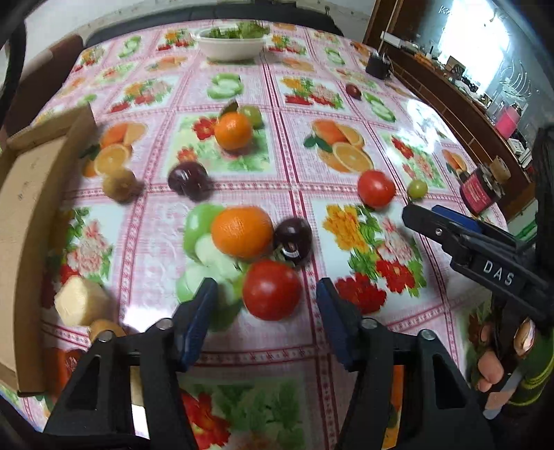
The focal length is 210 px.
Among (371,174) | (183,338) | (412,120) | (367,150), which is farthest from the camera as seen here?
(412,120)

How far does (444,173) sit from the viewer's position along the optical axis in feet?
0.743

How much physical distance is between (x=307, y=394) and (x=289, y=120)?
248mm

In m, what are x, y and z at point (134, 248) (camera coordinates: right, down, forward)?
(-0.092, 0.015, 0.128)

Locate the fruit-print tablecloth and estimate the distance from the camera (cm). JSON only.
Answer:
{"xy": [312, 114], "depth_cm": 23.0}

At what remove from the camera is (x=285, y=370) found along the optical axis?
0.102 meters

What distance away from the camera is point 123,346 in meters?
0.062

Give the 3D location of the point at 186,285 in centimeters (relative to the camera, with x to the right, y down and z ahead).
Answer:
(-5.0, 3.6, 12.2)

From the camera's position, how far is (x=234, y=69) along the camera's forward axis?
0.273 meters

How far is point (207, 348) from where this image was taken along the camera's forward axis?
105 mm

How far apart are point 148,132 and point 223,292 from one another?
18.0 cm

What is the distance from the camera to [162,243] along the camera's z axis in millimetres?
132

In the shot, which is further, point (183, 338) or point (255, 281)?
point (255, 281)

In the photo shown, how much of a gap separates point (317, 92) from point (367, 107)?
84mm

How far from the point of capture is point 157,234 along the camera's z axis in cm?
13.5

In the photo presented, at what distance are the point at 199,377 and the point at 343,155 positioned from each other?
22.2 cm

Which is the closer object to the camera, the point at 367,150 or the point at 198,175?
the point at 198,175

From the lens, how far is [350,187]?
0.588 feet

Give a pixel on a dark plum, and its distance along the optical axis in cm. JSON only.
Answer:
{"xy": [293, 241], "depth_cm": 12.1}
